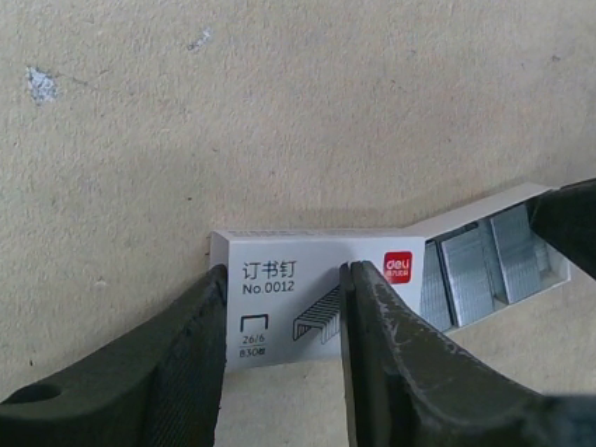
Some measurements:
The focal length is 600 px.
Q: How far would the fingers have to move in a straight line to touch the red label located at (397, 259)? Roughly is fine.
A: The red label located at (397, 259) sits 27 millimeters from the gripper's fingertips.
